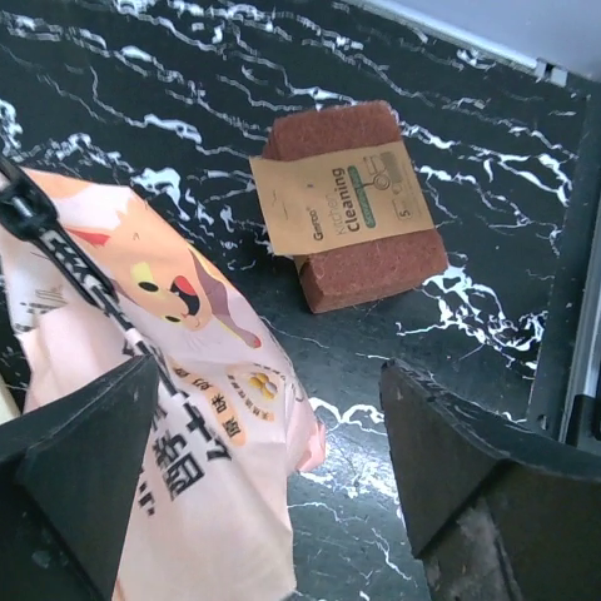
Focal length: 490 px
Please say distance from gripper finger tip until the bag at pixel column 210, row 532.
7.7 centimeters away.

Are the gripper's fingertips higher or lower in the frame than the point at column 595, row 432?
In the frame, the gripper's fingertips appear higher than the point at column 595, row 432.

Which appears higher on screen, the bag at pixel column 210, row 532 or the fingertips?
In the picture, the fingertips appear higher than the bag at pixel column 210, row 532.

